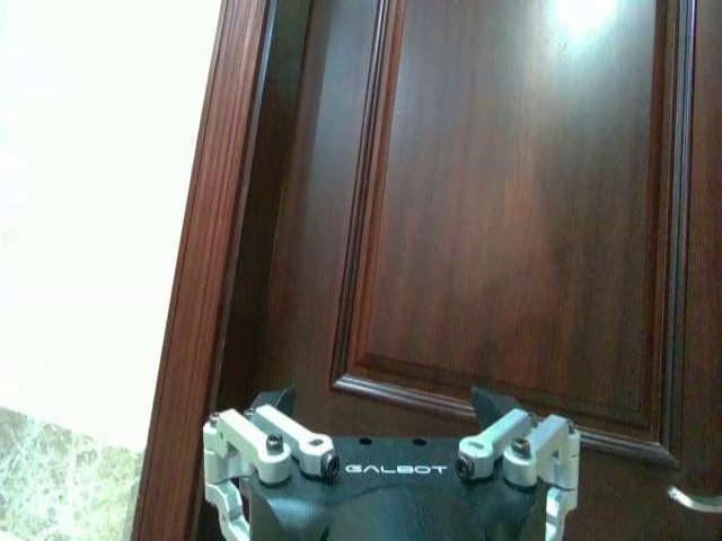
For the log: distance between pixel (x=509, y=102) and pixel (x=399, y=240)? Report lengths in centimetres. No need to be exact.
Roughly 22 centimetres in a straight line.
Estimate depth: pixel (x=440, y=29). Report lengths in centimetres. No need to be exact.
Roughly 56 centimetres.
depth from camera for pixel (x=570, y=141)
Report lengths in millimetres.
506 millimetres, roughly.
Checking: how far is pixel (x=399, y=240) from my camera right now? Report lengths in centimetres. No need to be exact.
It's about 53 centimetres away.
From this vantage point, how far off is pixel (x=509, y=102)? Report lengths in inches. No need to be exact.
Approximately 21 inches.
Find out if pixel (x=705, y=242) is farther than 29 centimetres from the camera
Yes
